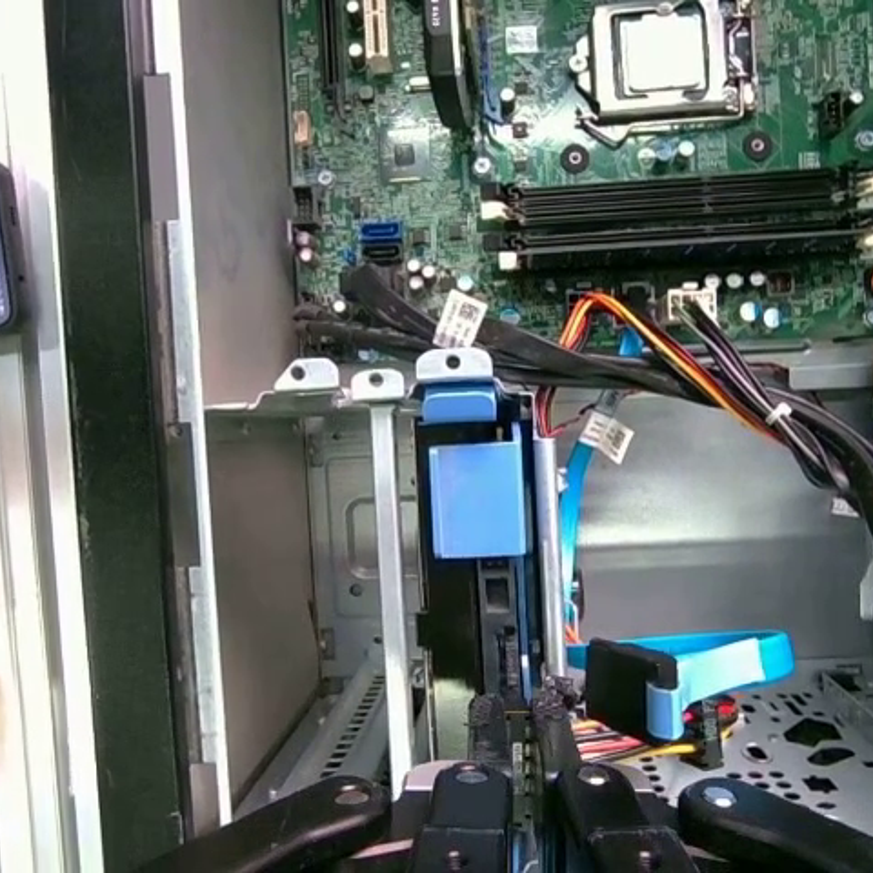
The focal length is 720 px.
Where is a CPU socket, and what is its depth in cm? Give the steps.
Location: (650, 62)
Opposite edges: (570, 66), (728, 57)
Size in the image = √((728 − 570)² + (66 − 57)²) = 158 px
Real size ≈ 6.4 cm
Distance from the camera = focal length × real size ÷ size in the image = 720 × 6.4 ÷ 158 = 29.2 cm
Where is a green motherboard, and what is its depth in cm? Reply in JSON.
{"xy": [375, 155], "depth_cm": 30.4}
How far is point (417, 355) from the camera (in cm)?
25.1
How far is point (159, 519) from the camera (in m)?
0.15
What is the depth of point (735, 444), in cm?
31.8
